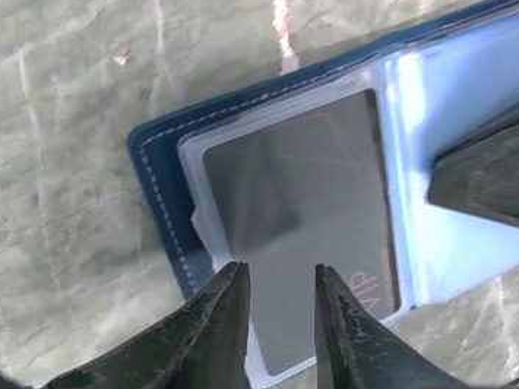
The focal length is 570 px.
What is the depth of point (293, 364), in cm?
19.6
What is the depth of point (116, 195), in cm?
15.2
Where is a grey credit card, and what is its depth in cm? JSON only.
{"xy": [297, 183], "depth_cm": 17.0}
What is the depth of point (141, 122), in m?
0.148
